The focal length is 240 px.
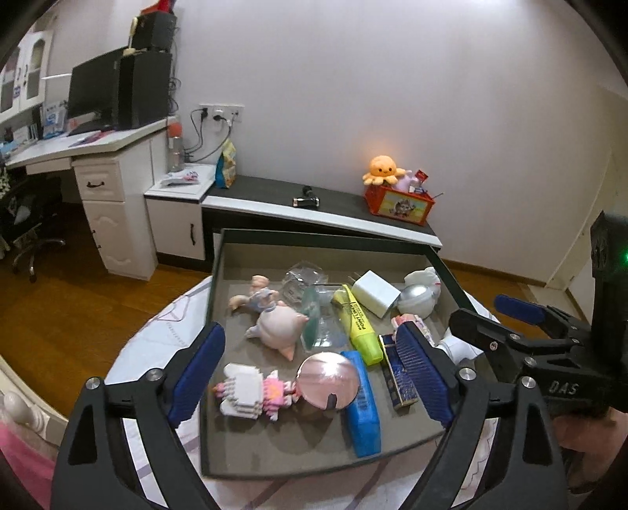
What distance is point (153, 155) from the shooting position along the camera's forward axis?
0.893 metres

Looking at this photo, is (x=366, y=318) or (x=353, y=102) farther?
(x=353, y=102)

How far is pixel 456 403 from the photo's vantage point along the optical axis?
57mm

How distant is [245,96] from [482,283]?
7.104 feet

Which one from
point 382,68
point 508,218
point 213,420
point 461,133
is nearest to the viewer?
point 213,420

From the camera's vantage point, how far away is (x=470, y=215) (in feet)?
4.619

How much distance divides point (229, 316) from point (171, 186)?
1.003m

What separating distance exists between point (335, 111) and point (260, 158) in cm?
47.0

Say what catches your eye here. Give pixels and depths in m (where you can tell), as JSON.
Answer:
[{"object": "pink pig toy", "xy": [278, 325], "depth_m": 0.195}, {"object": "clear plastic container", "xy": [320, 317]}, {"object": "low dark cabinet", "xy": [314, 212], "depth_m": 1.073}, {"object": "yellow highlighter", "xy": [355, 319], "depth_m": 0.242}, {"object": "white desk", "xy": [98, 164]}, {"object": "dark-rimmed tray", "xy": [314, 239], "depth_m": 0.277}]

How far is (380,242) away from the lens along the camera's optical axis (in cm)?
29.7

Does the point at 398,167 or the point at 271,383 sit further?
the point at 398,167

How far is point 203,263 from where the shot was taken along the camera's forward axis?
117.2 centimetres

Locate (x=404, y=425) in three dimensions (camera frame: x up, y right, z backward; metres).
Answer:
(-0.154, 0.088, -0.169)

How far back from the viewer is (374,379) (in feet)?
0.679

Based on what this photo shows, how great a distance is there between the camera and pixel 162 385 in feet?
0.205

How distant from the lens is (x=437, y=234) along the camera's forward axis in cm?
150.6

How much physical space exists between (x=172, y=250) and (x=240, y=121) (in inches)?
29.60

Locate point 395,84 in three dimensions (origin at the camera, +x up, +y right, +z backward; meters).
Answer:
(0.882, 0.439, -0.936)
